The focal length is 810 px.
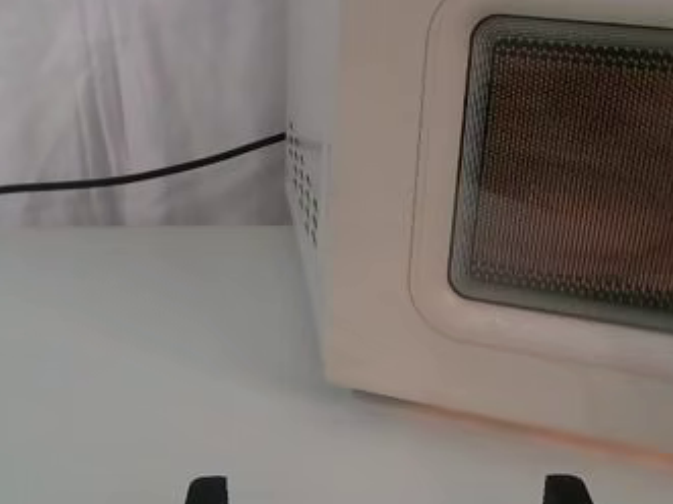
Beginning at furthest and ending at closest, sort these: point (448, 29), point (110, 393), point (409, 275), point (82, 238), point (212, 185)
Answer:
point (212, 185) > point (82, 238) > point (110, 393) > point (409, 275) > point (448, 29)

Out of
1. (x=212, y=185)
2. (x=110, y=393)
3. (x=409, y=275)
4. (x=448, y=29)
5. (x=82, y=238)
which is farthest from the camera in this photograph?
(x=212, y=185)

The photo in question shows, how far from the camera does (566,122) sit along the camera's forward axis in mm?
333

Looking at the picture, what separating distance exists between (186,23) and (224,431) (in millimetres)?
362

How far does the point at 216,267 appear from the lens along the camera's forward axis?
567 mm

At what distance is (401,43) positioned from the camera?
32.9 cm

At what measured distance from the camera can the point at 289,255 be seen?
58.6cm

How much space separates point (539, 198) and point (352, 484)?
152 mm

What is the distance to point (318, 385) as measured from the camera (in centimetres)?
43.5

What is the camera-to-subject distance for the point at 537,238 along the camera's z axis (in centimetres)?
35.8

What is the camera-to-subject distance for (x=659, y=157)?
1.079 ft

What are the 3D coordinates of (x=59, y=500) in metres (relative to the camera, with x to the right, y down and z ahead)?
(-0.120, 0.108, 0.353)

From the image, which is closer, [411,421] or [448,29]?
[448,29]

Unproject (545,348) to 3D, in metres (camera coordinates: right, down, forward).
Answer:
(0.100, 0.046, 0.386)

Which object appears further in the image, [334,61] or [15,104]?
[15,104]

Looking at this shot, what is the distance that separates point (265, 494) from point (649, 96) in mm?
234

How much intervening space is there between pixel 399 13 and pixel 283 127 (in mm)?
356

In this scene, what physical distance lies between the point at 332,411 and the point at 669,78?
22.4 centimetres

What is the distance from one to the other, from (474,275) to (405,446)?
88mm

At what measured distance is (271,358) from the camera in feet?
1.503

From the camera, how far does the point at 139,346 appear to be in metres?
0.468

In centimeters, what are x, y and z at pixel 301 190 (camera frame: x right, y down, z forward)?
(-2.2, -4.1, 52.7)

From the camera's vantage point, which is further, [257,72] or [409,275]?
[257,72]
